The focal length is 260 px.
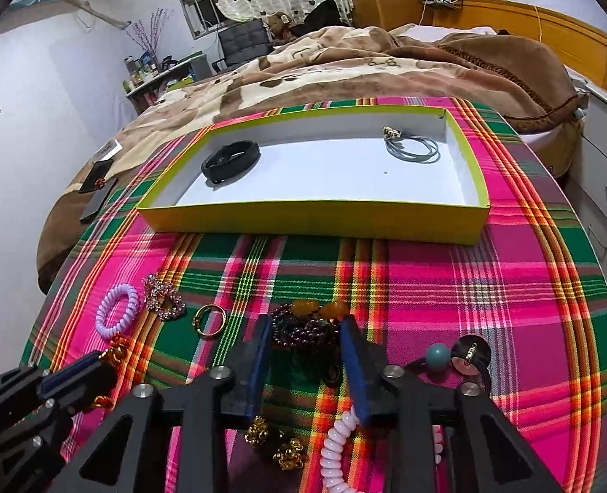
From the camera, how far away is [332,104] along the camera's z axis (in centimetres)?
33.5

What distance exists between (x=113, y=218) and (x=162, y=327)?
23.5cm

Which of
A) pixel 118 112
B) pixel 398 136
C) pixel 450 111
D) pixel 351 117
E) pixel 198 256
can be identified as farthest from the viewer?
pixel 118 112

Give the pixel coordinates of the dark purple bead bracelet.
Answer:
(305,327)

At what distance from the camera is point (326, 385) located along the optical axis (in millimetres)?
112

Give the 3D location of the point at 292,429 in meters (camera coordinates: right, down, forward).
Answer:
(-0.005, 0.086, 0.101)

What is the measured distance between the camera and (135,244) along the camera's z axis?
231 mm

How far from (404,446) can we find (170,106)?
125.2 centimetres

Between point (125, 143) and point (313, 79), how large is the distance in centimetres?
67.6

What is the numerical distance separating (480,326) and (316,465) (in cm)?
10.7

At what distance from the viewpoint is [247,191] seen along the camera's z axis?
0.231 m

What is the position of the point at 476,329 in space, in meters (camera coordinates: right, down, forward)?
(0.091, 0.042, 0.108)

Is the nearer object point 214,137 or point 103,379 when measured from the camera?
point 103,379

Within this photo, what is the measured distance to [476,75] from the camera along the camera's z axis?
49.6 cm

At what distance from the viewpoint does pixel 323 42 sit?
0.998m

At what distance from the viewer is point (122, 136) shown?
0.768m

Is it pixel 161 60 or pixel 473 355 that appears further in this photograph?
pixel 161 60

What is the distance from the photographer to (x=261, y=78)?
0.815m

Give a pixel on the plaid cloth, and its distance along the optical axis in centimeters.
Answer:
(452,295), 12.4 centimeters
